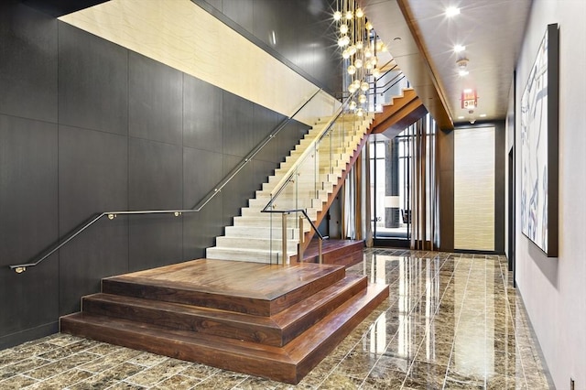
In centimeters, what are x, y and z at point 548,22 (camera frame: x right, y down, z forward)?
(212, -143, 330)

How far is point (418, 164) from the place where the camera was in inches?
470

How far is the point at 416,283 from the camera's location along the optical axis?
23.7 ft

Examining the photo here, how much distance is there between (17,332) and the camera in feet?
13.3

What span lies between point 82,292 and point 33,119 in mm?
2052

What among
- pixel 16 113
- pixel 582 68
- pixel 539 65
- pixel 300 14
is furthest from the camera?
pixel 300 14

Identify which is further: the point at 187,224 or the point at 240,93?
the point at 240,93

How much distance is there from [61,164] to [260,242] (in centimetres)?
313

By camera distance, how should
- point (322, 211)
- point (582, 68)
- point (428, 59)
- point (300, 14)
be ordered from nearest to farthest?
point (582, 68)
point (428, 59)
point (322, 211)
point (300, 14)

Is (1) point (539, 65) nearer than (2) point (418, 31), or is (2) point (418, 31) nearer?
(1) point (539, 65)

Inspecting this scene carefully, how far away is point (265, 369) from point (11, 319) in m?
2.69

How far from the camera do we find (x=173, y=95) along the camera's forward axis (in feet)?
20.1

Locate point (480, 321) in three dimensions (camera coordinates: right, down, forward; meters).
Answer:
(2.32, 1.57, 4.93)

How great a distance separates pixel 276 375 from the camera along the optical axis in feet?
10.8

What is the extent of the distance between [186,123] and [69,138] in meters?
2.05

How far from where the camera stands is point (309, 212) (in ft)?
23.7

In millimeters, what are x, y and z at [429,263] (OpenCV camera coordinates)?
(3287, 1638, 9547)

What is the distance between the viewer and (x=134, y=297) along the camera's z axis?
4711 mm

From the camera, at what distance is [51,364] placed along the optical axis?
358cm

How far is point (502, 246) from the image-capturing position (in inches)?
431

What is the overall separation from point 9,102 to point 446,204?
34.7 ft

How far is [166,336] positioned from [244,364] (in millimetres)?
960

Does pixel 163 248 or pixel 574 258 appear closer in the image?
pixel 574 258
